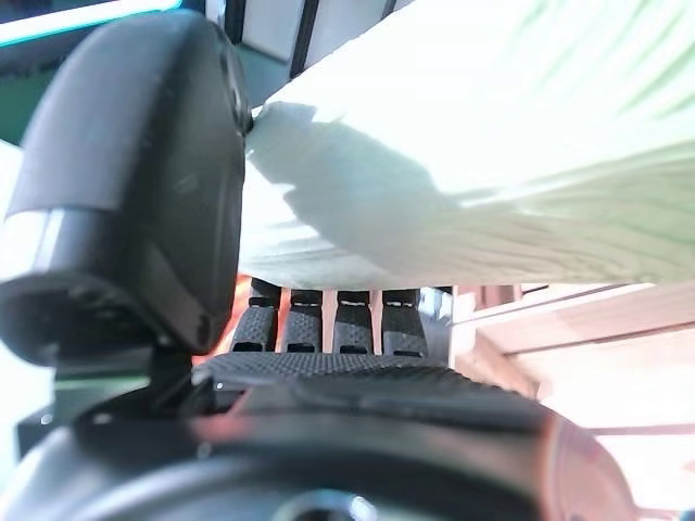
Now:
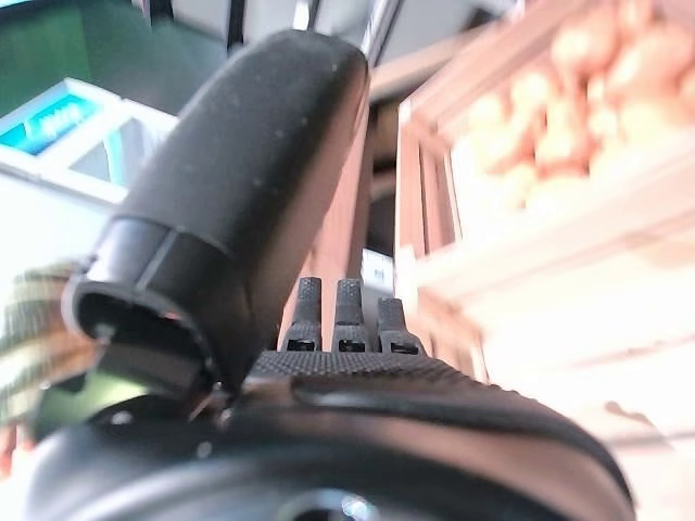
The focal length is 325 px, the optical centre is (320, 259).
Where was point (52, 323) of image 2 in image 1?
hidden
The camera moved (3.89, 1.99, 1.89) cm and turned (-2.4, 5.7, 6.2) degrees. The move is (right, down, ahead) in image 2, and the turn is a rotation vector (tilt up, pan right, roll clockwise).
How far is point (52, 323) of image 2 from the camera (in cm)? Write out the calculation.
In image 1: hidden, so can't triangulate
Estimated depth ≈ 33.9 cm
